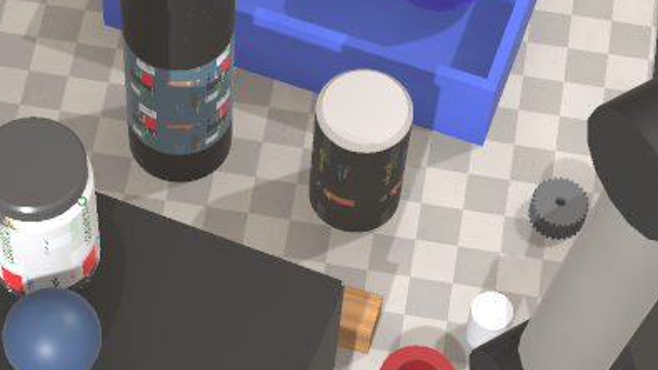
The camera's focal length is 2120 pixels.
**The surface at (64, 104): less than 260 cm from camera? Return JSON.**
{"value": true}

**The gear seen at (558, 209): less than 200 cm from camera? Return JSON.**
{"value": true}

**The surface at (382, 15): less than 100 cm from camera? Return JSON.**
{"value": false}

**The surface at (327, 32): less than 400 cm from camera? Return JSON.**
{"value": true}

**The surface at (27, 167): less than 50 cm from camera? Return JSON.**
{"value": false}

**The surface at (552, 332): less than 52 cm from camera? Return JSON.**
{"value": false}

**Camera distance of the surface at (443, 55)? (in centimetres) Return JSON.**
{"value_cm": 160}

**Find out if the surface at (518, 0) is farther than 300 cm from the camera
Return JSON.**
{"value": false}

